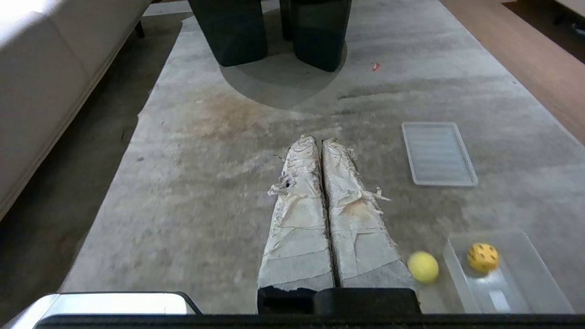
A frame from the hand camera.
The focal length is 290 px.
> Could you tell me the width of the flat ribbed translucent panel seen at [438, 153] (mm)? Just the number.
187
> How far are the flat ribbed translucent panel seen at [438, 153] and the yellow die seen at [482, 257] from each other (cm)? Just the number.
37.5
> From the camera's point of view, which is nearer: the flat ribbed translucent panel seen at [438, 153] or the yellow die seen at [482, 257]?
yellow die
